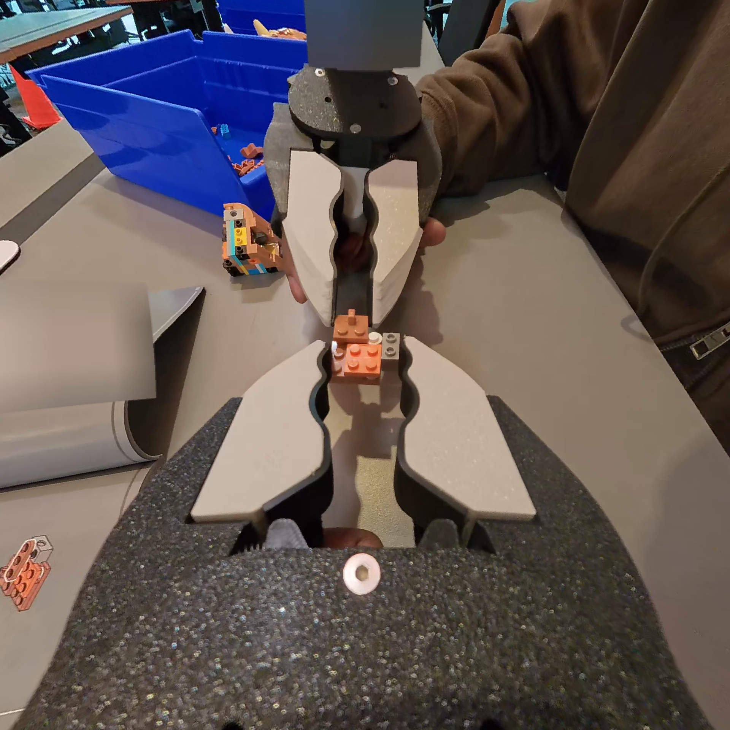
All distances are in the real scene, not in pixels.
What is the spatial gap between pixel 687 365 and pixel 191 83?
656mm

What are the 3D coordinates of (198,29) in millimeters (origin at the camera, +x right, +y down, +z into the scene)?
(-1707, -3444, 3143)

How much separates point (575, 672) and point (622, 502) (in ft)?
0.536

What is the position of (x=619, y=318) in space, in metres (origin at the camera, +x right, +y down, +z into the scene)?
(0.192, -0.035, 0.230)

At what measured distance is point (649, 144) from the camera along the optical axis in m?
0.207

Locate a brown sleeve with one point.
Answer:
[502, 114]

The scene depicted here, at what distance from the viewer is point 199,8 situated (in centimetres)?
289.9

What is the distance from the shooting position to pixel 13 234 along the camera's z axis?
1.105ft

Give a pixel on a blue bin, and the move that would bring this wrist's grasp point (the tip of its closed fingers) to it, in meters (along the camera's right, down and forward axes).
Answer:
(158, 130), offset (-0.185, -0.201, 0.130)

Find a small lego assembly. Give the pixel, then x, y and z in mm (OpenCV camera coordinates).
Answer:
[361,361], at (-1, -1, 139)

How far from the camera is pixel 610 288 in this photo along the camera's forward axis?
0.816 ft

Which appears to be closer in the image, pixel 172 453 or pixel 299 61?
pixel 172 453

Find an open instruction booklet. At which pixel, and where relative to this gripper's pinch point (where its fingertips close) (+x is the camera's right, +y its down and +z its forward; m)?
(79, 434), offset (-0.145, 0.045, 0.011)

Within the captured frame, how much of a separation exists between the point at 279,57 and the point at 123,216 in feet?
0.870

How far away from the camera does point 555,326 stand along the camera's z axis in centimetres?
22.9

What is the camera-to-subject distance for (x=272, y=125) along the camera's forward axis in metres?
0.164

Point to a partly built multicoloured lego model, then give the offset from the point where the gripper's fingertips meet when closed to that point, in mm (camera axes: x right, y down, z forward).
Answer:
[246, 241], offset (-95, -91, 104)

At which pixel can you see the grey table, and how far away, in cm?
[513,316], 23.6 cm

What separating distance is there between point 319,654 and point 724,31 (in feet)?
1.041

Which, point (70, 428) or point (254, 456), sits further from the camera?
point (70, 428)

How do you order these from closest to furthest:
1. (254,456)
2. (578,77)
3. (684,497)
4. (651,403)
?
1. (254,456)
2. (684,497)
3. (651,403)
4. (578,77)

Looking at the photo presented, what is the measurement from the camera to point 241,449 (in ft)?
0.249

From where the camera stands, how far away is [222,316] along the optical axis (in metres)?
0.251
